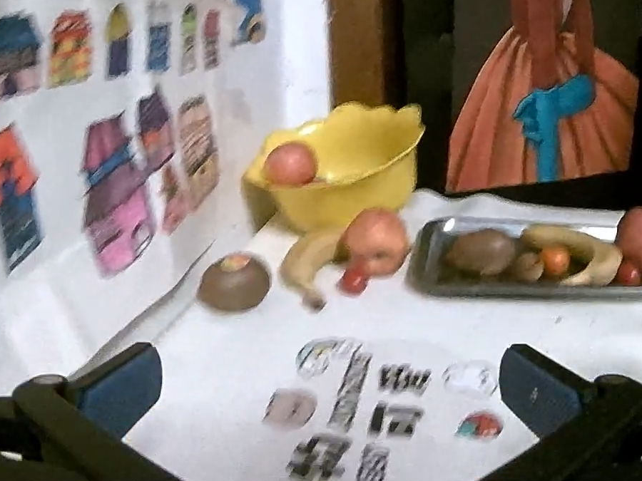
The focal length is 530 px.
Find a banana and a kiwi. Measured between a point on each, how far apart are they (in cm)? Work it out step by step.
Banana: pixel (319, 248), depth ≈ 54.0 cm
Kiwi: pixel (486, 251), depth ≈ 50.4 cm
Offset across the image ≈ 16.4 cm
Depth offset = 54.0 - 50.4 = 3.6 cm
Distance = sqrt(offset across the image^2 + depth offset^2) = sqrt(16.4^2 + 3.6^2) = 16.8 cm
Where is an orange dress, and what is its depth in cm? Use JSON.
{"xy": [546, 48], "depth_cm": 104.3}
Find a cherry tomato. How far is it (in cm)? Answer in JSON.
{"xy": [352, 283], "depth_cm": 49.4}
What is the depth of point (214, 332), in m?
0.430
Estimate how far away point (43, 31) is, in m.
0.273
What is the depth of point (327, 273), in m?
0.540
